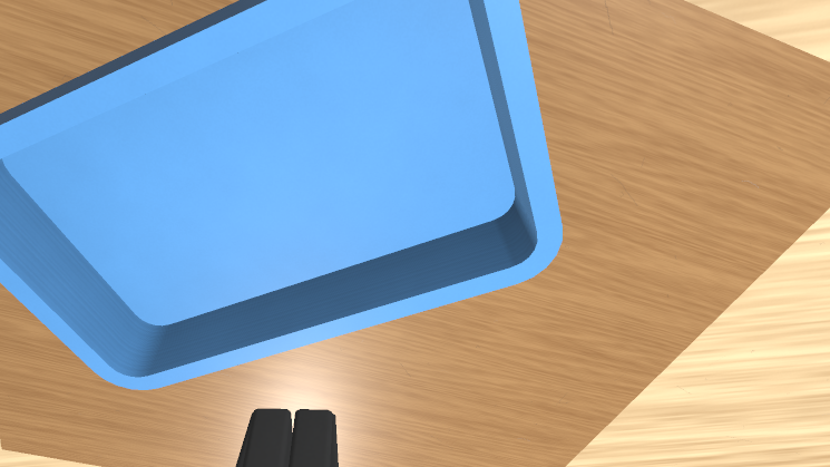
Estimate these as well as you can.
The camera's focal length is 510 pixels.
* **fingertip-to-tray located at (262, 183) distance:** 0.112 meters
* **sideways alignment to the surface at (267, 180):** Left: 0.021 meters
* **finger-to-surface at (203, 54) gap:** 0.099 meters
* **the surface at (267, 180) ahead of fingertips along the gripper's axis:** 0.110 meters
* **the surface at (460, 274) lateral side vs the fingertips:** Right
